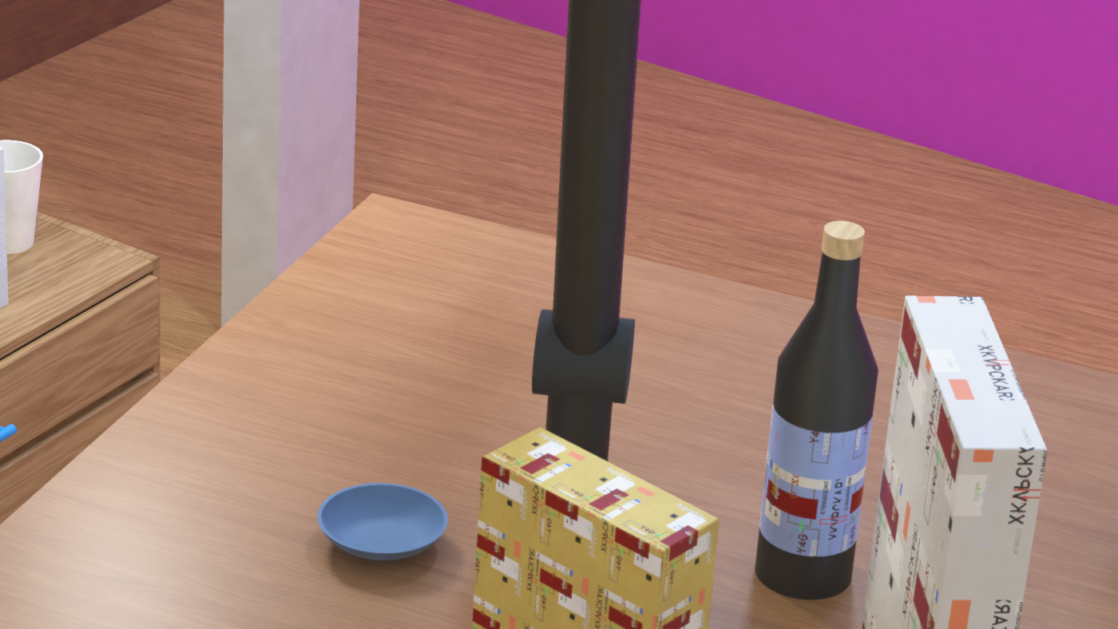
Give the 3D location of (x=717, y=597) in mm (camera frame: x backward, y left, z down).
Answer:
(-2316, -122, 218)

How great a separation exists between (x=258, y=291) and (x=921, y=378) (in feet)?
8.072

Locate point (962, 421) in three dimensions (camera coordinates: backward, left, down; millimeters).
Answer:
(-1985, -266, 71)

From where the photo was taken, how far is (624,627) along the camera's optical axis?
2034 mm

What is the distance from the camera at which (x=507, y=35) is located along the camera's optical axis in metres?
5.543

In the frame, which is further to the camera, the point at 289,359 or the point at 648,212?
the point at 648,212

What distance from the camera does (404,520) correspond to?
2376 mm

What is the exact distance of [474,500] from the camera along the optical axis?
2417mm

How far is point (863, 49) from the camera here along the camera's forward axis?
5218 millimetres

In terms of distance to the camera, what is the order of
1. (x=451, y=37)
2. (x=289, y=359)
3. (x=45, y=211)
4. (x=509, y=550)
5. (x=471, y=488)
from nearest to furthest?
1. (x=509, y=550)
2. (x=471, y=488)
3. (x=289, y=359)
4. (x=45, y=211)
5. (x=451, y=37)

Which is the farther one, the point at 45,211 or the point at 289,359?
the point at 45,211

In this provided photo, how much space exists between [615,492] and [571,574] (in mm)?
64

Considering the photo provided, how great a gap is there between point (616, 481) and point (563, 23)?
11.638ft

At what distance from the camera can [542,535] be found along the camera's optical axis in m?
2.059

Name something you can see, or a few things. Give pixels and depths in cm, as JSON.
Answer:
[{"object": "bowl", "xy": [382, 520], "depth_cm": 237.5}]

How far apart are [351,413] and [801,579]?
43.5 cm

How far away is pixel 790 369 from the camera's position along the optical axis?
7.368ft

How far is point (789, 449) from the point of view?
2267mm
